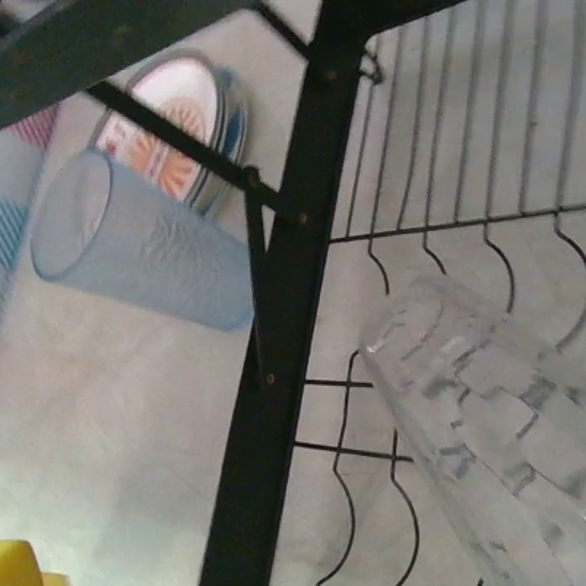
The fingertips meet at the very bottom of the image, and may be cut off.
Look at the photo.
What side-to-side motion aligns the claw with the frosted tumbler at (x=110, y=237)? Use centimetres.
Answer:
left: 11.3
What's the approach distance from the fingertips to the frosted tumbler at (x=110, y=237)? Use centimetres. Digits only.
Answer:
23.9
